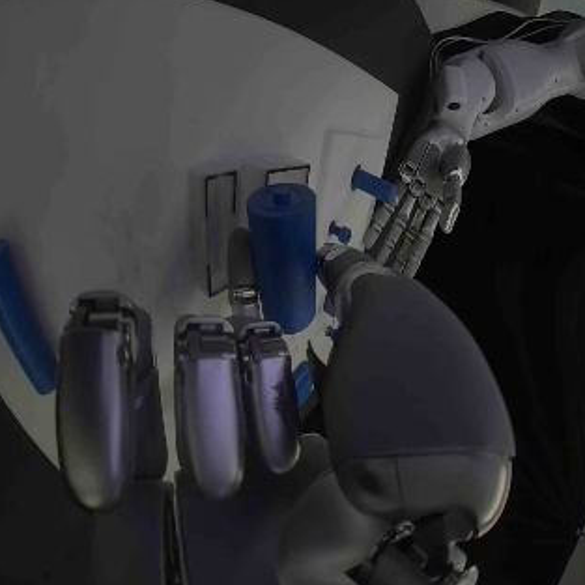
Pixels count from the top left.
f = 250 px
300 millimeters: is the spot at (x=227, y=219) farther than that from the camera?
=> no
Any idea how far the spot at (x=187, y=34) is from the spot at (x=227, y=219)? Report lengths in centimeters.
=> Estimated: 7.8 centimeters.
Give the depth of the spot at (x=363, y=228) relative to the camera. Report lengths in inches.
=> Depth: 12.0 inches.
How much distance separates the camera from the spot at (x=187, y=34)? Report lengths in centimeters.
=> Its depth is about 7.8 centimeters.
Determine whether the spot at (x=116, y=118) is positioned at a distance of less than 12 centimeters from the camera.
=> yes
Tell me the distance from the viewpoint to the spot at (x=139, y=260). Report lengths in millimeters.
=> The spot at (x=139, y=260) sits about 102 millimeters away.
